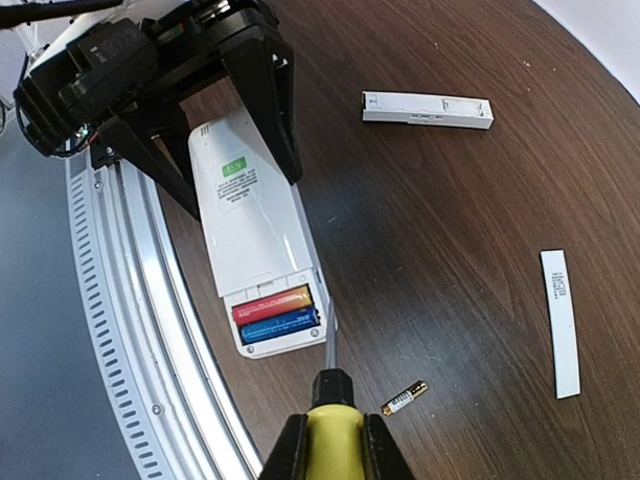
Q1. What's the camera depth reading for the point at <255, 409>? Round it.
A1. 0.29 metres.

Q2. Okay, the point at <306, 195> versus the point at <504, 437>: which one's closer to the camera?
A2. The point at <504, 437>.

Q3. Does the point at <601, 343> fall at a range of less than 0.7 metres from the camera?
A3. Yes.

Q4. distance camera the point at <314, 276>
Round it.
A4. 0.17 metres.

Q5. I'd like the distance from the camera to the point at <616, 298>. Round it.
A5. 0.29 metres.

